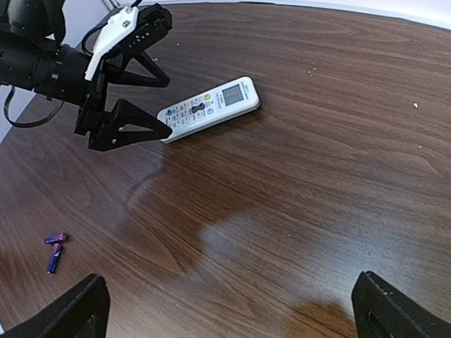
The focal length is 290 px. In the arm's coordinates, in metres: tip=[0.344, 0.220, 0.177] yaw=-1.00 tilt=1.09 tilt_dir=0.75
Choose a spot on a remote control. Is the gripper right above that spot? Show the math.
Remote control: at (235, 98)
Where the gripper would land: (295, 311)
Gap right in the image ~ -0.038 m
Gap up in the image ~ 0.233 m
Image right, in the arm's axes = (cos(yaw), sin(yaw)) = (cos(-1.00), sin(-1.00)) = (0.540, -0.841)
Image up, in the arm's axes = (-sin(yaw), cos(yaw)) = (0.841, 0.540)
Move = gap right * image right + gap up * image up = -0.038 * (0.540, -0.841) + 0.233 * (0.841, 0.540) = (0.175, 0.158) m
New position = tip + move = (0.344, 0.220) + (0.175, 0.158) = (0.519, 0.378) m
Distance to move = sqrt(0.175**2 + 0.158**2) = 0.236 m
Lined up (within 0.02 m)? 0.236 >= 0.02, so no
